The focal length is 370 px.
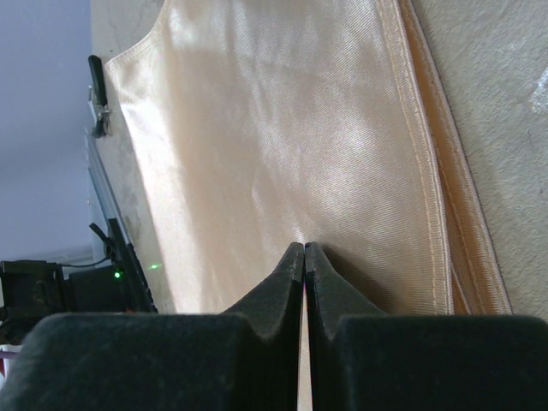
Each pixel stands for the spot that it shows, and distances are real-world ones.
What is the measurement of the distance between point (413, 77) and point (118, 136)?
1.373 ft

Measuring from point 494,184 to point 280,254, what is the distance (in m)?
0.106

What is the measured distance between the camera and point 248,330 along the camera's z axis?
37mm

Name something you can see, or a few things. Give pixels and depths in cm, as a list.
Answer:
- napkin (265, 128): 17.0 cm

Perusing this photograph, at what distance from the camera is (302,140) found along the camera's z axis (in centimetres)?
14.8

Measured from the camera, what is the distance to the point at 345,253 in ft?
0.434

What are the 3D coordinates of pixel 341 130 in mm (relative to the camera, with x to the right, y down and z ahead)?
(23, -26, 128)

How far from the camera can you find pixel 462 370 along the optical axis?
2.9cm

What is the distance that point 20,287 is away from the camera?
41.1cm

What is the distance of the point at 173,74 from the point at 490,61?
218 mm

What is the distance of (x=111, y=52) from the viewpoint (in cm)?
42.0

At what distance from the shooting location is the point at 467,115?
0.090 m

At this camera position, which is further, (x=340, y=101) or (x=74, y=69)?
(x=74, y=69)

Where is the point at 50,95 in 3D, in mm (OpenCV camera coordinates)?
(-329, -162, 580)

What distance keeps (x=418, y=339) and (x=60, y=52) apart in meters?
0.640

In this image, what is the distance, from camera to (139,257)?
459 mm

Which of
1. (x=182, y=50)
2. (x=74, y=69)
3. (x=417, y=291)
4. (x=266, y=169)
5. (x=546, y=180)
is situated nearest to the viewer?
(x=546, y=180)

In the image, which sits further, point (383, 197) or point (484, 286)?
point (383, 197)
